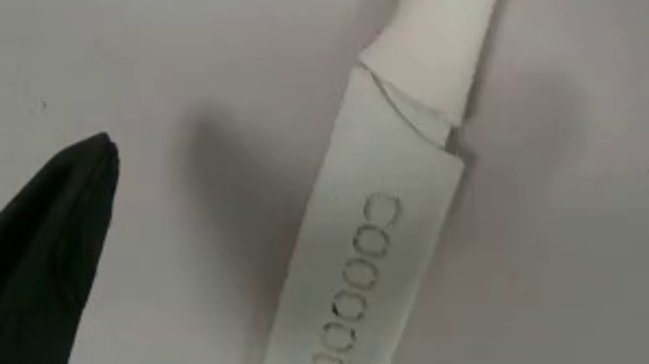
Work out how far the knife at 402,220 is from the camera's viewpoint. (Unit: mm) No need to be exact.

About 155 millimeters.

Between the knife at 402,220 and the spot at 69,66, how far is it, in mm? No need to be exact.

About 78 millimeters.

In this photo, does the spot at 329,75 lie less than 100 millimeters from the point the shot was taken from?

No.

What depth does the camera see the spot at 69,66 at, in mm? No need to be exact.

About 154 millimeters.

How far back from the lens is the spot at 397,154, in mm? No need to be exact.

About 152 millimeters.

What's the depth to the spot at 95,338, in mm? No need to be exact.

About 162 millimeters.

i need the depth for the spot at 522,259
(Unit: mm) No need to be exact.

About 158 millimeters.

